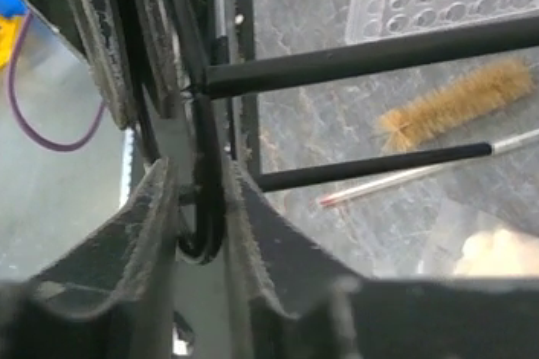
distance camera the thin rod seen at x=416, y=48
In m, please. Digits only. 0.10
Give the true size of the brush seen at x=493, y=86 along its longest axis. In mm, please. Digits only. 86
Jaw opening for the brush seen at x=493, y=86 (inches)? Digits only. 1
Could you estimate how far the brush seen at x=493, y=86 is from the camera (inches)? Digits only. 14
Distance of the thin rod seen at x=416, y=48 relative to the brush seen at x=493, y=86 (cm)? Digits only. 28
